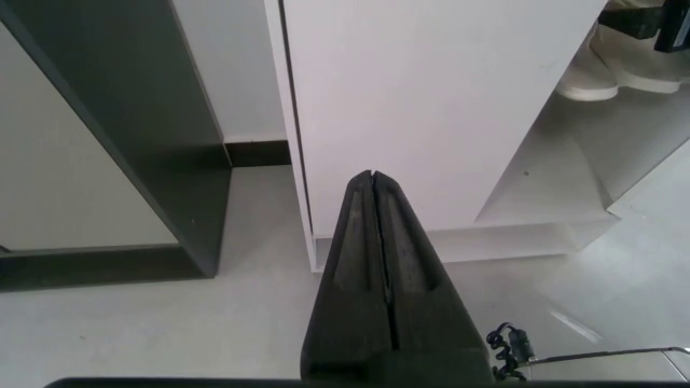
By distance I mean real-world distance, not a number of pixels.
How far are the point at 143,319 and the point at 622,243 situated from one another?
989 millimetres

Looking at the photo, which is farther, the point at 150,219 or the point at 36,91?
the point at 150,219

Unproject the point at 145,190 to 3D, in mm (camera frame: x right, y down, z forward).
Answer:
(-255, -11, 452)

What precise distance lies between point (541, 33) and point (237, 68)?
0.51 metres

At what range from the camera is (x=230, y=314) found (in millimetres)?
660

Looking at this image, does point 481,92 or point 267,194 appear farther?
point 267,194

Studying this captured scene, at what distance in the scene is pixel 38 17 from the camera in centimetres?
28.9

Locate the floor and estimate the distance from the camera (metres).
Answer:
(248, 280), 0.696 metres

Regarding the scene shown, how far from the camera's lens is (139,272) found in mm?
669

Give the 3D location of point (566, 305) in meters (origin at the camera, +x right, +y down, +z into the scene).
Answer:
(0.438, 0.210, 0.689)

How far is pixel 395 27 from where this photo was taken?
0.979 feet

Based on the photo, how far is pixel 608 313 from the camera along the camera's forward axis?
68.5 cm

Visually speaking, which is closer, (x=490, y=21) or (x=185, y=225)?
(x=490, y=21)

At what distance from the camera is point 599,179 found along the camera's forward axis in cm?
63.2

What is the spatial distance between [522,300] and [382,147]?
486mm

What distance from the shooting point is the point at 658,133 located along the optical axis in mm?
516

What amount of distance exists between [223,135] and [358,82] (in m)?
0.52

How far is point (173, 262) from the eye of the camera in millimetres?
641
